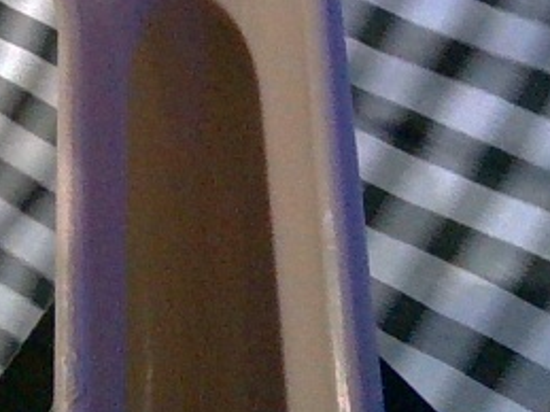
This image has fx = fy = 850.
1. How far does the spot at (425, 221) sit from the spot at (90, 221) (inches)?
5.1 in.
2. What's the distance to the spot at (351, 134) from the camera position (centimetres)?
8.2 cm.
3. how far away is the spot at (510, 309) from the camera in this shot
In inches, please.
7.5 in.
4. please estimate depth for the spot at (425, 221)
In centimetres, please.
19.8 cm.
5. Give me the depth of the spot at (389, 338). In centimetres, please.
19.4 cm.
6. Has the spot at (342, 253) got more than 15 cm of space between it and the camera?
No.
